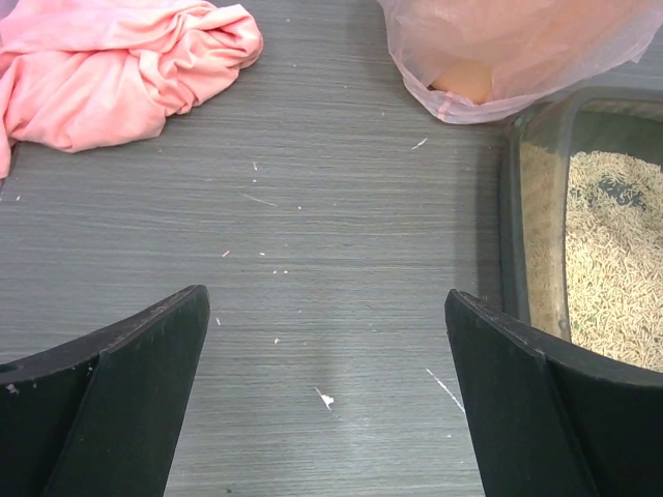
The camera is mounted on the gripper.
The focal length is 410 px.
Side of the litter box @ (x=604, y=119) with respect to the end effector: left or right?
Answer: right
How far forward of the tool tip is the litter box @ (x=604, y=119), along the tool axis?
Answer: 29.6 centimetres
